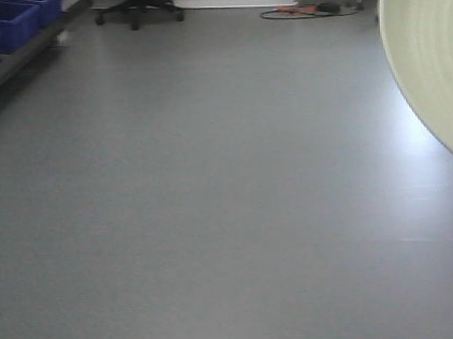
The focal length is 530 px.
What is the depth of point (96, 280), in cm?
141.5
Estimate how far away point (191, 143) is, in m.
2.15
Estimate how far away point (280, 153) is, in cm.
202.3
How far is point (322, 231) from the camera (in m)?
1.59
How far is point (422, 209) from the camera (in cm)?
167.3
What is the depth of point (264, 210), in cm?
170.5
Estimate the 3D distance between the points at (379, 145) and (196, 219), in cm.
77.4
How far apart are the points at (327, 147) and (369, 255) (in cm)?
68.8
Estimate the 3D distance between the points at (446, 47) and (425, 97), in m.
0.03
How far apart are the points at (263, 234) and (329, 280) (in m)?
0.28
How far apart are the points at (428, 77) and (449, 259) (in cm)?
132.3
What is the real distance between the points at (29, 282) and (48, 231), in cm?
20.1
